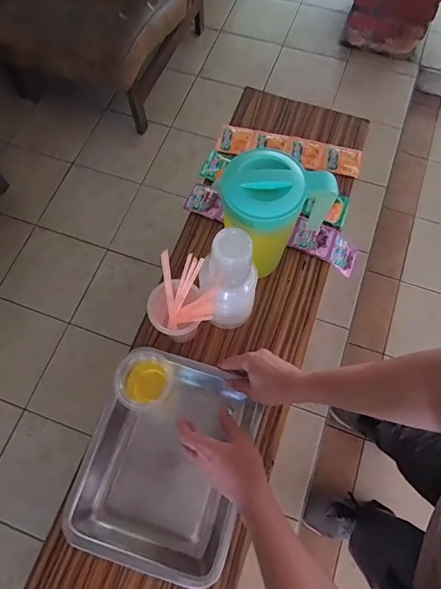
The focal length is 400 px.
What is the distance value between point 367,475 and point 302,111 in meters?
1.049

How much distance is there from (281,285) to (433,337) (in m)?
1.009

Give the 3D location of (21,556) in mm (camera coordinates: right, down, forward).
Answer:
(-548, 718, 1112)

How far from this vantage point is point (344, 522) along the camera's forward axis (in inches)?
46.64

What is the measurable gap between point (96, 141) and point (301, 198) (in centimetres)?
131.7

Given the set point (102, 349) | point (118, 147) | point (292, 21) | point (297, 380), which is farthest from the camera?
point (292, 21)

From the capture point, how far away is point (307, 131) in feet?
3.012

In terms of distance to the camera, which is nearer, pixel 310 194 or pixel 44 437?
pixel 310 194

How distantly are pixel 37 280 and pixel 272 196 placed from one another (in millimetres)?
1098

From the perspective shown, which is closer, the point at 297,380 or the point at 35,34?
the point at 297,380

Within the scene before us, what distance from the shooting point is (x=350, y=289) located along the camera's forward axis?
1.374 m

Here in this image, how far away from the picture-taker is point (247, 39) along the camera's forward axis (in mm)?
1784

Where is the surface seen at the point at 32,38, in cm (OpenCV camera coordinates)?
(-62.4, -85.1, 134.5)

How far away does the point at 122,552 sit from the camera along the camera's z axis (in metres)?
0.574

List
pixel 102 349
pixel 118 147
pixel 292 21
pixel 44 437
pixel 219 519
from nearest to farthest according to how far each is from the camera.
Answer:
1. pixel 219 519
2. pixel 44 437
3. pixel 102 349
4. pixel 118 147
5. pixel 292 21

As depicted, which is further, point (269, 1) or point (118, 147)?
point (269, 1)

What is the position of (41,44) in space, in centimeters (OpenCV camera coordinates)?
(-59.8, -83.7, 135.3)

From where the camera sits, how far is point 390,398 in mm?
484

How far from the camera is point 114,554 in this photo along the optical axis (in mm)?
574

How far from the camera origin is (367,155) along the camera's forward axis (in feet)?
5.207

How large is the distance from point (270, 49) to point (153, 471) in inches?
69.37

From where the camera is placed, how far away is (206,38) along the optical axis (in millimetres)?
1829

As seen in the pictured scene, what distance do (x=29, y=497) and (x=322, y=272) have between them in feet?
3.425
